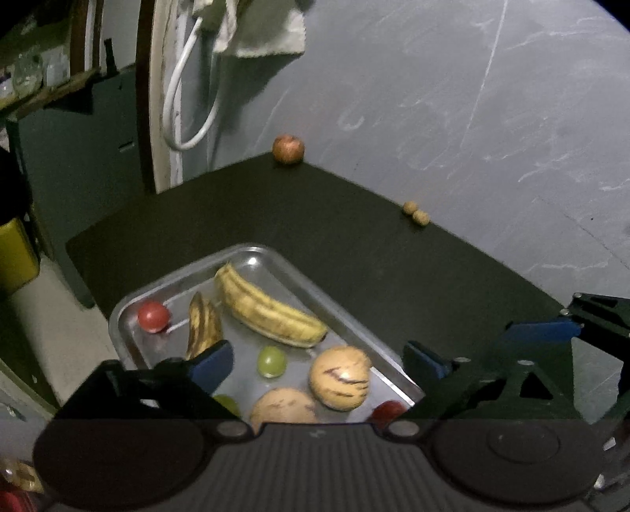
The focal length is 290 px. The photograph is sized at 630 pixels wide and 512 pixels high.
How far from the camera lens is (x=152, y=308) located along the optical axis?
0.235 metres

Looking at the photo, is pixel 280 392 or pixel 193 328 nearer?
pixel 280 392

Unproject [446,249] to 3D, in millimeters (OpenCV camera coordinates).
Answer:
(207, -37, 446)

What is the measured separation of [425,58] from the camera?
0.353 metres

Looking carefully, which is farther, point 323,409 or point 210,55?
point 210,55

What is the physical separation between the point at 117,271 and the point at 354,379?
0.287m

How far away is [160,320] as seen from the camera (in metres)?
0.237

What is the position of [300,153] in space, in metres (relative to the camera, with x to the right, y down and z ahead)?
(-0.037, -0.232, 0.537)

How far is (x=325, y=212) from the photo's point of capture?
1.476 feet

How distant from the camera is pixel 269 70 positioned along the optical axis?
19.95 inches

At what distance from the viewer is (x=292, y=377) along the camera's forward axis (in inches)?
9.71

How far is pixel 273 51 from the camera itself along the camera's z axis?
1.447 ft

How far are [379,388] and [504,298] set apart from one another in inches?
10.81

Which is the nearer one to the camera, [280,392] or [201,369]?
[201,369]

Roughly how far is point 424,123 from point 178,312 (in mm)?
454

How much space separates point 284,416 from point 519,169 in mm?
471

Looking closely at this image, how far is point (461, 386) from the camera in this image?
76 mm

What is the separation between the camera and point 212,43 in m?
0.498

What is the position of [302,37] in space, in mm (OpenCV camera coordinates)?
(-32, -450, 425)

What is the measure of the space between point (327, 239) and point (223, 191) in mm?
194

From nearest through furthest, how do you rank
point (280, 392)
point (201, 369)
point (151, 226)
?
point (201, 369)
point (280, 392)
point (151, 226)

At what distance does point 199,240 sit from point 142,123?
0.539 metres

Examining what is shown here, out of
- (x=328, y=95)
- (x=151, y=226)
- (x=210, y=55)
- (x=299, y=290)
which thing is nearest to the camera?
(x=299, y=290)
